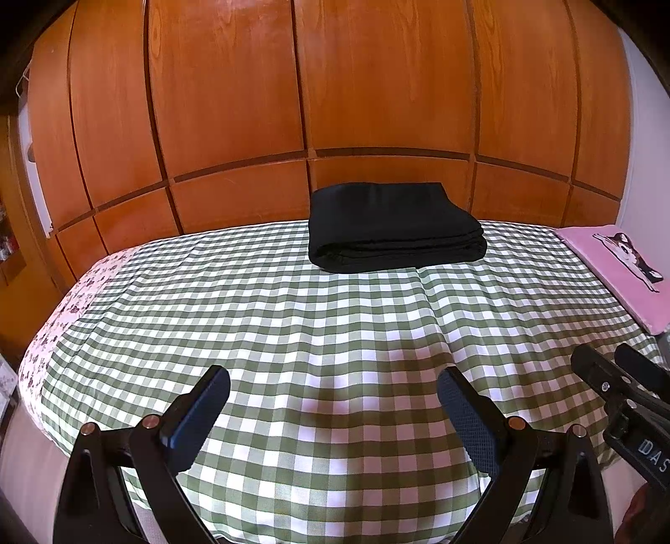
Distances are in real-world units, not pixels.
Measure how far the spot at pixel x=222, y=145 and the spot at pixel x=173, y=140 are from each other. -> That's roughly 131 mm.
Looking at this photo, what's the depth of the spot at pixel x=434, y=296? -> I'd estimate 336 mm.
Estimate the camera's range to the spot at pixel x=395, y=193. -> Roughly 462 mm from the viewpoint.
Where along the depth axis is the spot at pixel x=406, y=428, counting from the camera? -> Its depth is about 191 mm.
Are the camera and the spot at pixel x=222, y=145 more than 230 mm apart? -> yes
